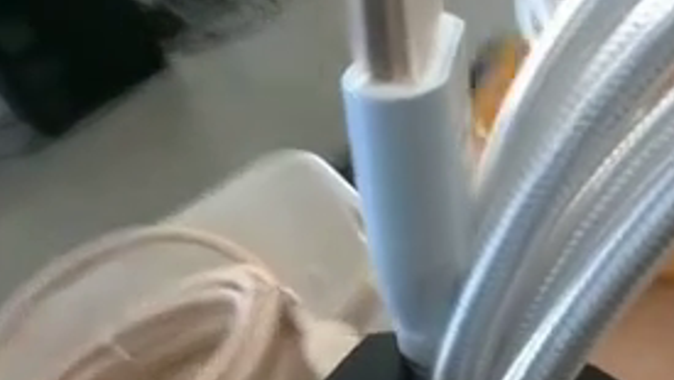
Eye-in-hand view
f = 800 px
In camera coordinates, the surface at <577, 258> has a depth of 0.08m.
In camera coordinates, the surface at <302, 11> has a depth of 2.78m.
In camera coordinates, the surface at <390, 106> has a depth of 0.08m.
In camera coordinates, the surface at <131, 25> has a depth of 2.66m.
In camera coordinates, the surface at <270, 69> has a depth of 2.53m.
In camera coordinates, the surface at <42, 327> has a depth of 0.34m.
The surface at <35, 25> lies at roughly 2.49m from the camera.
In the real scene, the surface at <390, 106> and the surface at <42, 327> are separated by 0.30m, point to point.
